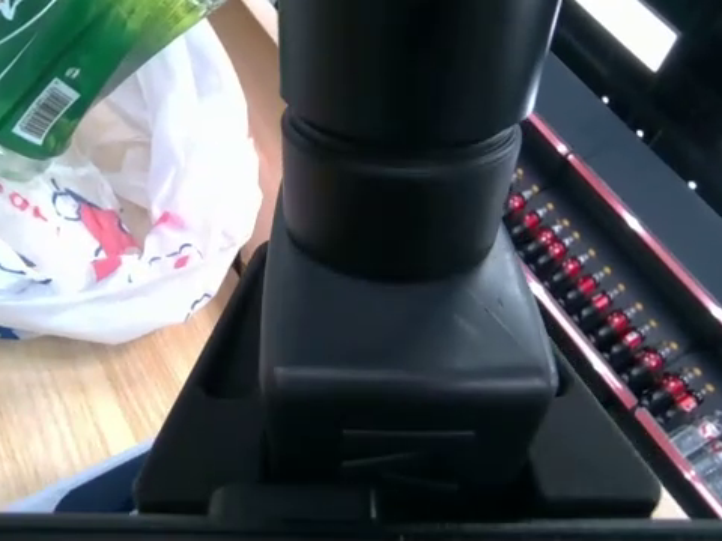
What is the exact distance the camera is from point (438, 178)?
0.206 ft

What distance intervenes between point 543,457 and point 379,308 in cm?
3.1

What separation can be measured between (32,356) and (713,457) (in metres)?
2.00

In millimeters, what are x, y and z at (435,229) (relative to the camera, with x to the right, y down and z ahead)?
(10, -5, 66)

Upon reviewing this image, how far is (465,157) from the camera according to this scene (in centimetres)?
6.3

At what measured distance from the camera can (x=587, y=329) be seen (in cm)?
173.2

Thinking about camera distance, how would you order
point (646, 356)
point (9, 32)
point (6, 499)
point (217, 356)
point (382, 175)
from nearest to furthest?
point (382, 175) → point (217, 356) → point (6, 499) → point (9, 32) → point (646, 356)

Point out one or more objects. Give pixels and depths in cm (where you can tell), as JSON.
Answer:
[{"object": "bag", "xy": [48, 278]}, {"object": "bottle", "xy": [48, 62], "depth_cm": 22.1}, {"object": "scanner", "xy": [394, 224], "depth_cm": 6.5}]

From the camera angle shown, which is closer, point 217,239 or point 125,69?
point 125,69

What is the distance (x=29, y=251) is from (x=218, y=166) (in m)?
0.13

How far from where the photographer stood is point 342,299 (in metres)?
0.07

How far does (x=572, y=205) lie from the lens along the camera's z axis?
5.941ft

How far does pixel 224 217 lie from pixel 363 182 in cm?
25.1

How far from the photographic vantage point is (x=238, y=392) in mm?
79

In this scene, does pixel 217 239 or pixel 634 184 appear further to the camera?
pixel 634 184

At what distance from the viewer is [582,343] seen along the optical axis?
172.5 cm

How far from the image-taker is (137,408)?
220mm

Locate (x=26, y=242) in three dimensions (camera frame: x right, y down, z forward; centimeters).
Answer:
(-16.2, -1.3, 22.8)
